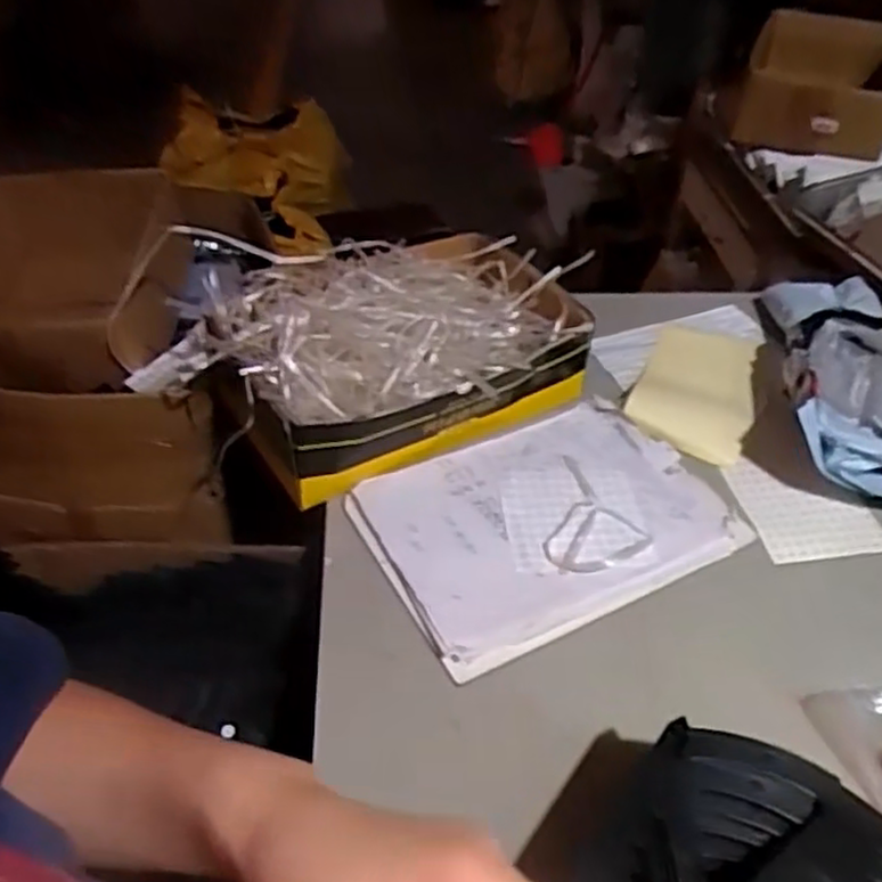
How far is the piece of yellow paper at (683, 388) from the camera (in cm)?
91.2
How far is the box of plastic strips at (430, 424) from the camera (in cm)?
84.6
